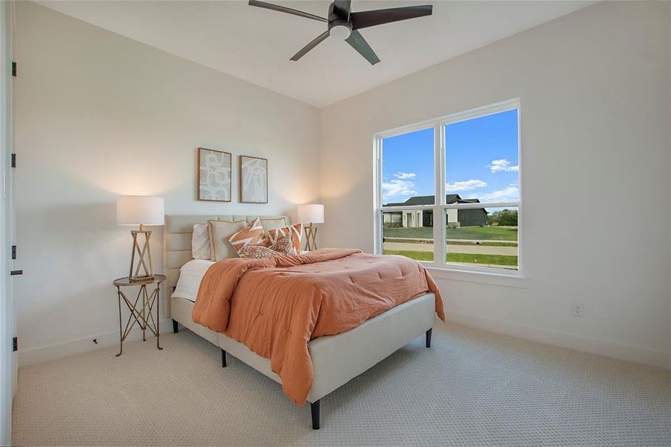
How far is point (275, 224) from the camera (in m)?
3.760
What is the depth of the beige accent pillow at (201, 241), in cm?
310.0
